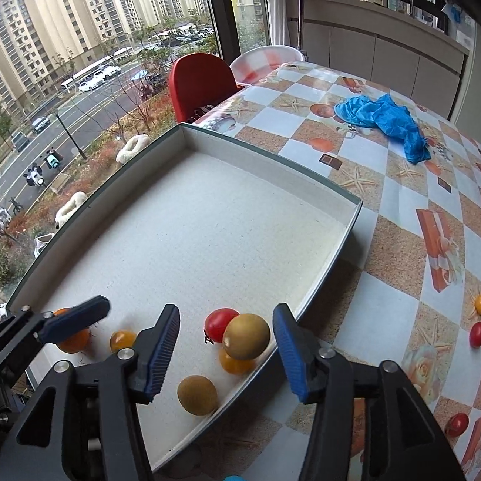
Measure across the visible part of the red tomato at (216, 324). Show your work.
Real span ≈ 2.5 cm
Endpoints: (207, 340), (228, 307)
Span in pixels = √((228 - 207)² + (340 - 307)²) = 39 px
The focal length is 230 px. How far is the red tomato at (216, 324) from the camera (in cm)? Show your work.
Distance = focal length × real span / span in pixels = 230 × 2.5 / 39 = 14.7 cm
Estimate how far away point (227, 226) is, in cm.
19.3
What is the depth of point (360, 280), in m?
0.157
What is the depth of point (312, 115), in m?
0.271
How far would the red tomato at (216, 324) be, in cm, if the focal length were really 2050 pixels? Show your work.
Distance = focal length × real span / span in pixels = 2050 × 2.5 / 39 = 131.4 cm
